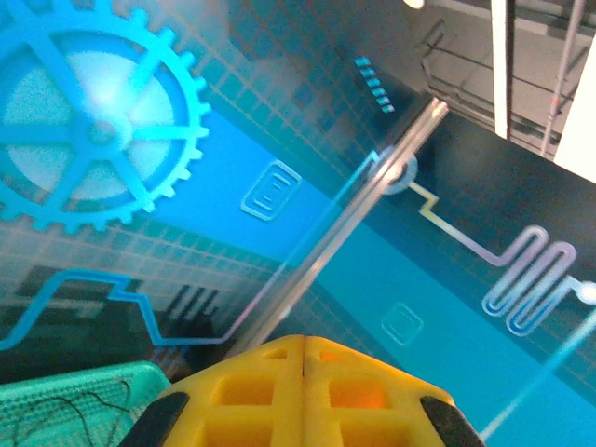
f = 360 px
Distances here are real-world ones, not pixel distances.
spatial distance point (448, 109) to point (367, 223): 13.1 inches
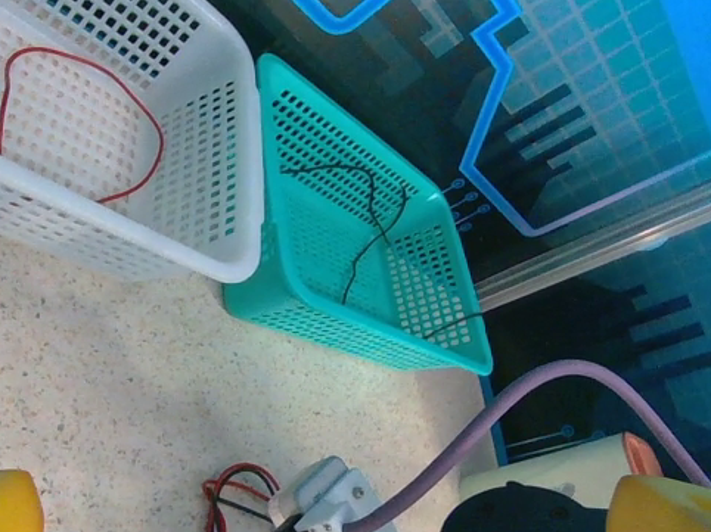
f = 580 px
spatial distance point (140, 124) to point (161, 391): 9.4 inches
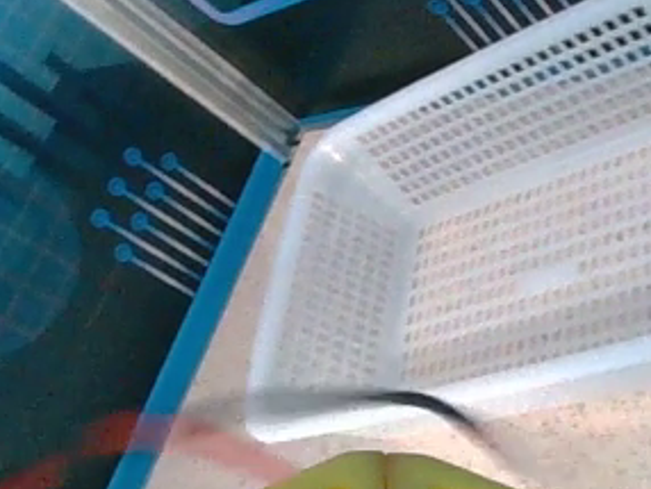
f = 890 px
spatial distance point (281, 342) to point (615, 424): 9.1 inches
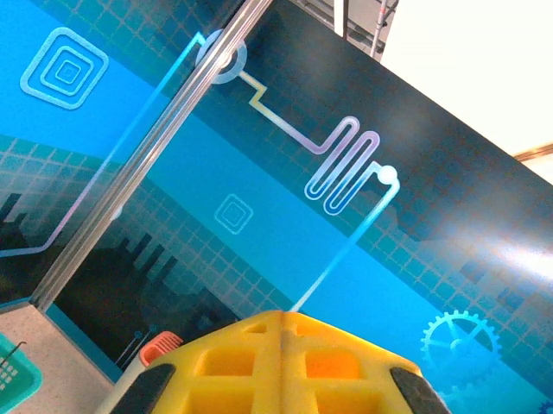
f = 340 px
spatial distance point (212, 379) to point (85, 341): 37.2 inches
